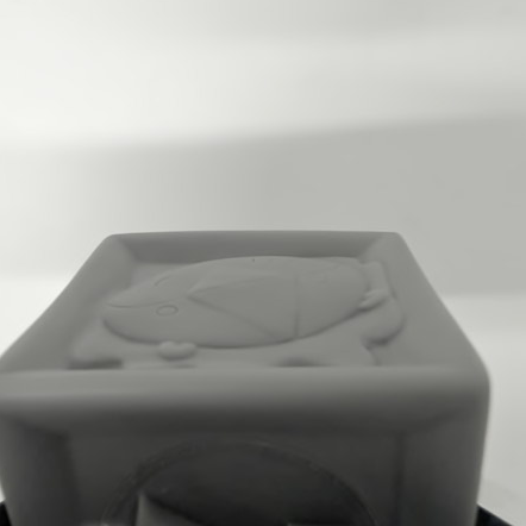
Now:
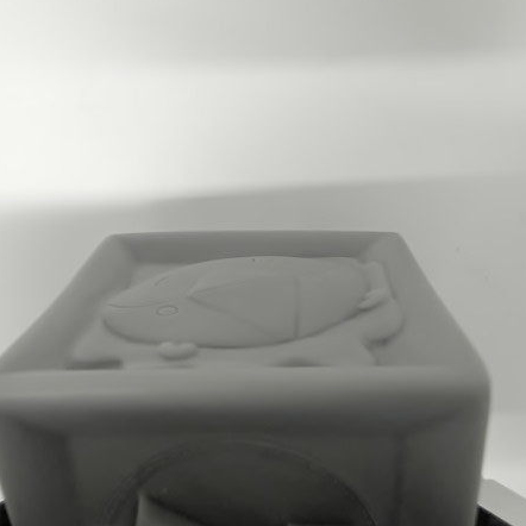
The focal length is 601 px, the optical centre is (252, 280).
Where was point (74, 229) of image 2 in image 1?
[137, 186]
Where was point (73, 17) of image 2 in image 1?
[140, 47]
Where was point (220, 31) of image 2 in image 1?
[234, 55]
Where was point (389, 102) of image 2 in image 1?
[344, 101]
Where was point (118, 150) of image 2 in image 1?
[167, 133]
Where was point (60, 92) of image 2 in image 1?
[130, 95]
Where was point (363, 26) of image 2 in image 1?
[326, 52]
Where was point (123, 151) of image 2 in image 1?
[170, 134]
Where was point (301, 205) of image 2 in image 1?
[287, 169]
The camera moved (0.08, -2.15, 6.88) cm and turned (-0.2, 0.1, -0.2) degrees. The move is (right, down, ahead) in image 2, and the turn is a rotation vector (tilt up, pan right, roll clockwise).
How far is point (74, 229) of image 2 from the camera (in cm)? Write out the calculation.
Same point in image 1: (137, 186)
Lens distortion: small
Without the rotation = (137, 186) rotated by (0.2, -0.1, 0.2) degrees = (136, 183)
Shift in x = 136 − 74 = 62 px
Pixels from centre = 136 − 252 = -116 px
Depth = (focal length × move right − pixels from centre × move ahead) / shift = (601 × 0.08 − (-116) × 6.88) / 62 = (48.08 − (-798.08)) / 62 = 846.16 / 62 = 13.6 cm
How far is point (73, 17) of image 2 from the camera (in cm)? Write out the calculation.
Same point in image 1: (140, 47)
Lens distortion: small
Without the rotation = (140, 47) rotated by (0.2, -0.1, 0.2) degrees = (140, 44)
Shift in x = 140 − 73 = 67 px
Pixels from centre = 140 − 252 = -112 px
Depth = (focal length × move right − pixels from centre × move ahead) / shift = (601 × 0.08 − (-112) × 6.88) / 67 = (48.08 − (-770.56)) / 67 = 818.64 / 67 = 12.2 cm
